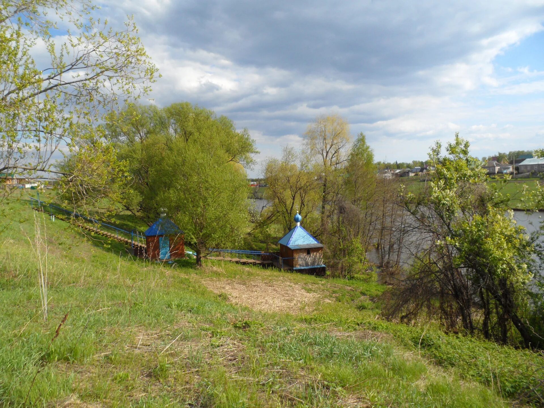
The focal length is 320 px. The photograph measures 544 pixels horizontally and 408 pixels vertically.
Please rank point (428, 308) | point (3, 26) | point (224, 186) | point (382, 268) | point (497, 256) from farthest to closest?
point (382, 268) → point (224, 186) → point (428, 308) → point (497, 256) → point (3, 26)

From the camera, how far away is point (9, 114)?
6.23 metres

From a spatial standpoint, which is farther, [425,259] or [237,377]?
[425,259]

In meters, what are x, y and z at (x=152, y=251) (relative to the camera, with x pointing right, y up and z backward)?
(-7.56, -3.00, -20.33)

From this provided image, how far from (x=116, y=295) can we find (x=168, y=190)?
50.6ft

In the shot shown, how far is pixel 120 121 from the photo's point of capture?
7664 mm

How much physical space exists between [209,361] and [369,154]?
107ft

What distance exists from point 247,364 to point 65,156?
6.35m

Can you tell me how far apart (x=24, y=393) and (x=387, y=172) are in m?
32.1

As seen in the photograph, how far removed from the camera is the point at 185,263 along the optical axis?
67.0 feet

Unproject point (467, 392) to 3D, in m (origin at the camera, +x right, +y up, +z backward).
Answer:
(2.38, -2.29, -3.91)

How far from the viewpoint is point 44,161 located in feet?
21.7

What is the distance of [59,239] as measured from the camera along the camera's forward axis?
7.19 metres

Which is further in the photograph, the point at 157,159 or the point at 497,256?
the point at 157,159

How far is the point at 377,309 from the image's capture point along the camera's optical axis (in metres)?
13.6

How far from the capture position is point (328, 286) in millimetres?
18703

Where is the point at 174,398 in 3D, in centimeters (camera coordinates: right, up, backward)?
(-96, -192, -317)

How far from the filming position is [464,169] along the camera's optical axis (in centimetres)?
959

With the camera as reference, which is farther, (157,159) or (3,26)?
(157,159)

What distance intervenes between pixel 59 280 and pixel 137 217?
22764mm

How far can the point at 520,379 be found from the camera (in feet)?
15.6

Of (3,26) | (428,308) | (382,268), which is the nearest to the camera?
(3,26)

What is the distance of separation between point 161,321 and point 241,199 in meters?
14.6
